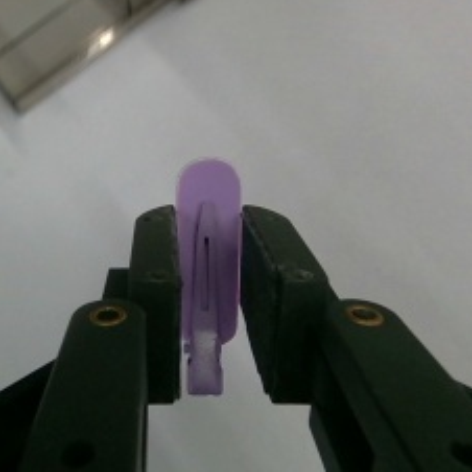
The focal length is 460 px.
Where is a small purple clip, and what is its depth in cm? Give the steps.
Pixel: (207, 189)
Edges: (207, 159), (207, 393)
Size in the image = 393 - 159 = 234 px
Physical size ≈ 4.7 cm
Distance = focal length · physical size / size in the image = 460 · 4.7 / 234 = 9.2 cm
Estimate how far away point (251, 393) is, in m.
0.16
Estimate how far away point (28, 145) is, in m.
0.18
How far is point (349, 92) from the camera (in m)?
0.19
